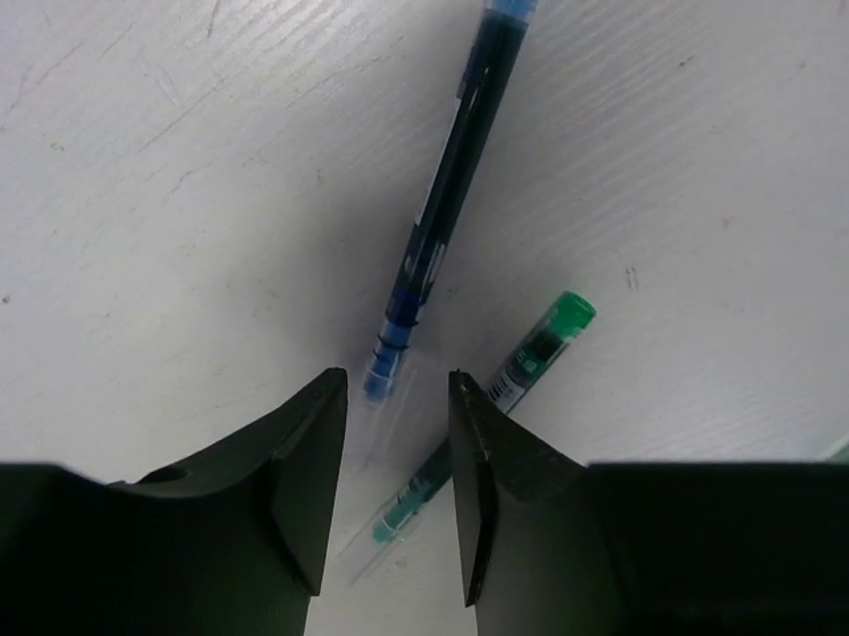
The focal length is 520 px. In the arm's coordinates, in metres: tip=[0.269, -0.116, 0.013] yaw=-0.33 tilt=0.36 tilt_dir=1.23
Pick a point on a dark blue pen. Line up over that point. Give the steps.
Dark blue pen: at (438, 225)
Going straight down, the gripper lands at: (396, 376)
Error right in the picture ≈ 0.012 m
Error up in the picture ≈ 0.046 m
Picture right, in the arm's axes = (cos(yaw), sin(yaw)) = (cos(-0.33), sin(-0.33)) = (0.946, -0.324)
Picture up, in the arm's axes = (-sin(yaw), cos(yaw)) = (0.324, 0.946)
Move = error right * picture right + error up * picture up = 0.012 * (0.946, -0.324) + 0.046 * (0.324, 0.946) = (0.026, 0.040) m
New position = tip + move = (0.269, -0.116) + (0.026, 0.040) = (0.295, -0.076) m
Distance to move = sqrt(0.026^2 + 0.040^2) = 0.048 m
Lined up before moving (within 0.02 m)? 0.048 >= 0.02, so no
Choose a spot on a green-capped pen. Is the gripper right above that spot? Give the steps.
Green-capped pen: at (539, 350)
Going straight down, the gripper lands at: (396, 376)
Error right in the picture ≈ 0.040 m
Error up in the picture ≈ 0.010 m
Picture right, in the arm's axes = (cos(yaw), sin(yaw)) = (cos(-0.33), sin(-0.33)) = (0.946, -0.324)
Picture up, in the arm's axes = (-sin(yaw), cos(yaw)) = (0.324, 0.946)
Move = error right * picture right + error up * picture up = 0.040 * (0.946, -0.324) + 0.010 * (0.324, 0.946) = (0.041, -0.004) m
New position = tip + move = (0.269, -0.116) + (0.041, -0.004) = (0.310, -0.120) m
Distance to move = sqrt(0.041^2 + (-0.004)^2) = 0.041 m
Lined up (within 0.02 m)? 0.041 >= 0.02, so no
